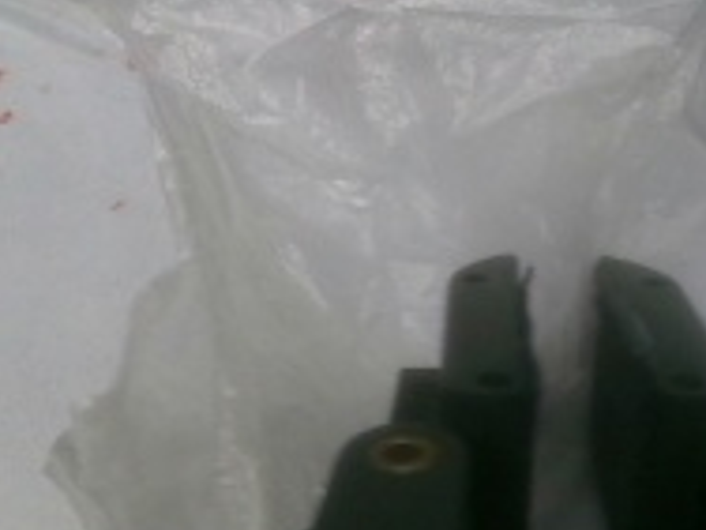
Length of the straight line joining the thin plastic bag at 448,80 and the spot at 107,449? about 7.0 centimetres
So how far away from us is the thin plastic bag at 448,80 in this picture? about 12.5 centimetres
Camera-to-spot at 264,445 range? about 9.3 centimetres
Work out how far the spot at 212,20 is from the camera's viewpoint. about 14.5 centimetres
